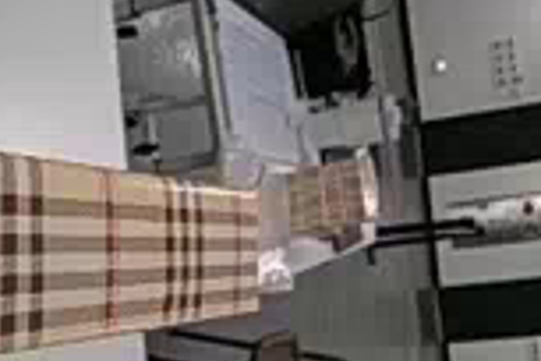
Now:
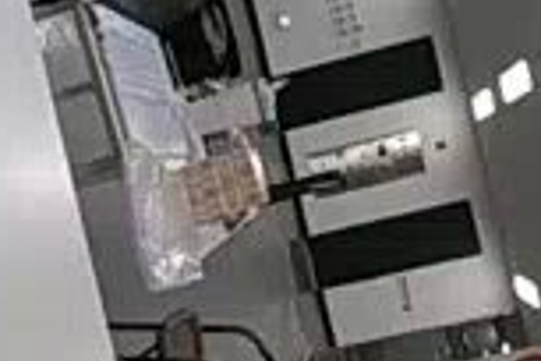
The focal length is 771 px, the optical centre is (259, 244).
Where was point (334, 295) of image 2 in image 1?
[458, 351]
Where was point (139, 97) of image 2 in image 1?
[250, 94]
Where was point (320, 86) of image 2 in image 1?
[470, 136]
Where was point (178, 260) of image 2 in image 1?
[267, 267]
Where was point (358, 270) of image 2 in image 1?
[488, 329]
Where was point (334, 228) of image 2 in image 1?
[469, 281]
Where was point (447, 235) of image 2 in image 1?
out of view
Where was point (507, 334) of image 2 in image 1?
out of view
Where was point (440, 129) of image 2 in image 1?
out of view
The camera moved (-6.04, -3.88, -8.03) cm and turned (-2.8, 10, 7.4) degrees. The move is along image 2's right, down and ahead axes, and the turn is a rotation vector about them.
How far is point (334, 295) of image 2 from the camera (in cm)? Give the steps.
Same point in image 1: (458, 351)
Lens distortion: small
Without the rotation = (458, 351) rotated by (2.8, -10, -7.4) degrees = (328, 293)
Disparity in x = 328 - 334 = -6 px, too small to triangulate
Estimated depth ≈ 903.3 cm
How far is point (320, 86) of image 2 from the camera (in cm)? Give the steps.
Same point in image 1: (470, 136)
Lens distortion: small
Without the rotation = (470, 136) rotated by (2.8, -10, -7.4) degrees = (315, 84)
Disparity in x = 315 - 320 = -5 px, too small to triangulate
Estimated depth ≈ 840.4 cm
